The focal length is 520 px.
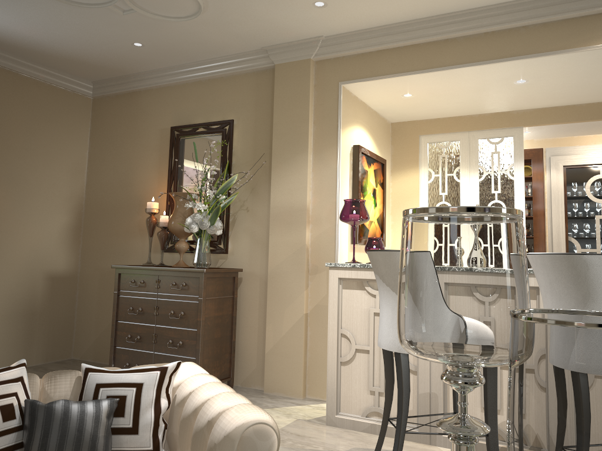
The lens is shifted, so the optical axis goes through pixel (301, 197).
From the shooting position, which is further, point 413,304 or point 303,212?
point 303,212

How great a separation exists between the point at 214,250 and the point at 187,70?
145 cm

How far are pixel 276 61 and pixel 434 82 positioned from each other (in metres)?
1.11

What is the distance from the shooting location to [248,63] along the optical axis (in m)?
3.83

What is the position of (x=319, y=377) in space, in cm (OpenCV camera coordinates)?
(12, 115, 334)

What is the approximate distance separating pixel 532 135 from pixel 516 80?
204 cm

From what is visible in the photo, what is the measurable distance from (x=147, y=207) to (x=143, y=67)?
1.18m

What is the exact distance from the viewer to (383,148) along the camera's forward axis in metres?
4.26

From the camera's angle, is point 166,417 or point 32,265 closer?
point 166,417

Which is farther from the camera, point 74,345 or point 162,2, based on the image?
point 74,345

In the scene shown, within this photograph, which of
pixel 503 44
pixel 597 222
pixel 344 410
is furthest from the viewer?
pixel 597 222

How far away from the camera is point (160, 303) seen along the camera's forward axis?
3.45m

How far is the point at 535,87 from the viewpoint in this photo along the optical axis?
3462mm

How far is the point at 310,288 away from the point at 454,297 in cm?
256

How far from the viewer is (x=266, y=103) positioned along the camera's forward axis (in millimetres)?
3771

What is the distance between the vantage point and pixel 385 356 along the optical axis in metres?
2.25

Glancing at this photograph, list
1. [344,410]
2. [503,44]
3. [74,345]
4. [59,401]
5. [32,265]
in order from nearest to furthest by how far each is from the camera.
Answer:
[59,401] < [344,410] < [503,44] < [32,265] < [74,345]

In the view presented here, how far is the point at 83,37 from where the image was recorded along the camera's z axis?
3.62 metres

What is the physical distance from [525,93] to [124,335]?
322 cm

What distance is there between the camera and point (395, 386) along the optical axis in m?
2.69

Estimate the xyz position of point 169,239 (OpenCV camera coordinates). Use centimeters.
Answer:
(-102, 33, 401)

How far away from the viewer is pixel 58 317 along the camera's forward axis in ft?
14.0

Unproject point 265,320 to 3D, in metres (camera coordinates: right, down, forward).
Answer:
(-0.24, 0.84, 3.57)
